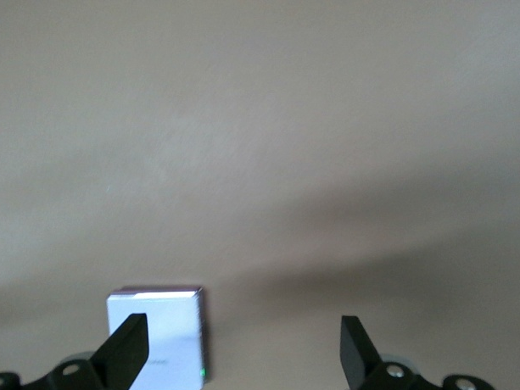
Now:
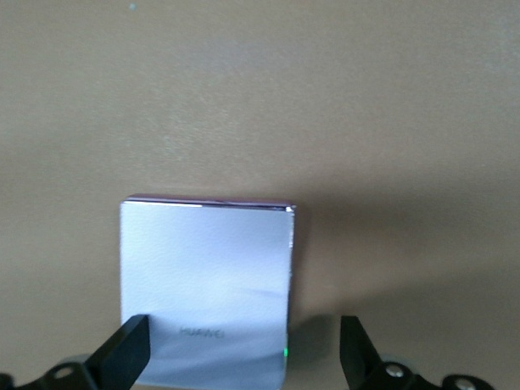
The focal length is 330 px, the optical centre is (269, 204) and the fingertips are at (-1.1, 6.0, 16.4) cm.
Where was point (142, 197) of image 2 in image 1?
[121, 291]
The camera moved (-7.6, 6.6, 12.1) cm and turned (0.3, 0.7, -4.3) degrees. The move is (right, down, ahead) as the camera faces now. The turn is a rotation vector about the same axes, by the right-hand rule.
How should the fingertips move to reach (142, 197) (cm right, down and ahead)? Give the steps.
Same point in image 1: (121, 291)
Lens distortion: small
Without the rotation = (121, 291) rotated by (-0.3, -0.7, 4.3) degrees = (110, 282)
Shift in y = 282 - 197 = 85 px
Pixels from centre = 282 - 204 = 78 px
Depth = (focal length * move down - pixels from centre * move ahead) / shift = (330 * 6.6 - 78 * 12.1) / 85 = (2178 - 943.8) / 85 = 1234.2 / 85 = 14.5 cm
Right of the camera = (x - centre x) * depth / focal length = (142 - 269) * 14.5 / 330 = -5.6 cm
Down from the camera = (y - centre y) * depth / focal length = (197 - 204) * 14.5 / 330 = -0.3 cm
From the fingertips = (right, down, depth) - fingertips = (-5.6, -0.3, 14.5) - (-1.1, 6.0, 16.4) = (-4.5, -6.3, -1.9) cm
Between the fingers? no
